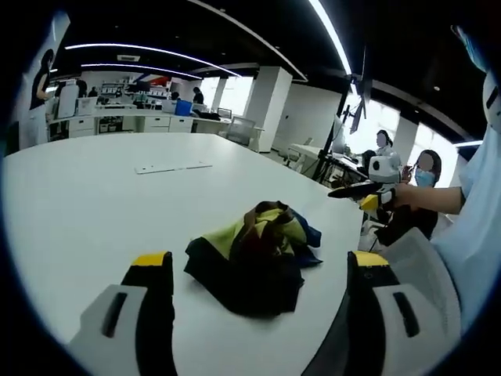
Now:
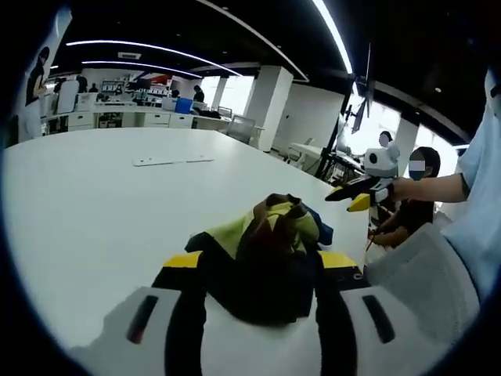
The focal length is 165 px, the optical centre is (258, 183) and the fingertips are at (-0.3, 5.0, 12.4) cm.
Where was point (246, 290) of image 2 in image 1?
[237, 287]
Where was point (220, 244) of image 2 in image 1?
[215, 248]
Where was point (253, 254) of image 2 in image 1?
[243, 256]
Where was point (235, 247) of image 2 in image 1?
[228, 250]
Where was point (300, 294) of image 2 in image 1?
[286, 292]
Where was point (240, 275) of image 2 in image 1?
[233, 274]
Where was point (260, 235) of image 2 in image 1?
[247, 240]
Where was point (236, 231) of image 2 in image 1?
[229, 236]
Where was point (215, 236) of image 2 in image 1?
[211, 241]
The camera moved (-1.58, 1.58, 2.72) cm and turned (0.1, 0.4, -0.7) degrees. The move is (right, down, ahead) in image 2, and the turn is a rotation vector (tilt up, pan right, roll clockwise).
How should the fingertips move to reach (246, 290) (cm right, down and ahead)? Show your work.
Match in image 1: (237, 287)
Lens distortion: too large to triangulate
Depth ≈ 15.8 cm
Right of the camera ≈ -1.4 cm
Down from the camera ≈ 12.0 cm
Offset = (right, down, depth) - fingertips = (-1.4, 12.0, 15.8) - (-0.3, 5.0, 12.4) = (-1.1, 7.0, 3.4) cm
Would the fingertips close on that exact spot? no
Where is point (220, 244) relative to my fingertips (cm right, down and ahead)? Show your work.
Match in image 1: (215, 248)
Lens distortion: small
With the camera's turn undone = (215, 248) rotated by (-0.1, -0.4, 0.7) degrees = (213, 248)
Disparity in x = 213 - 220 = -7 px, too small to triangulate
Depth ≈ 17.8 cm
Right of the camera ≈ -4.4 cm
Down from the camera ≈ 7.1 cm
Offset = (right, down, depth) - fingertips = (-4.4, 7.1, 17.8) - (-0.3, 5.0, 12.4) = (-4.1, 2.1, 5.4) cm
Would the fingertips close on that exact spot? no
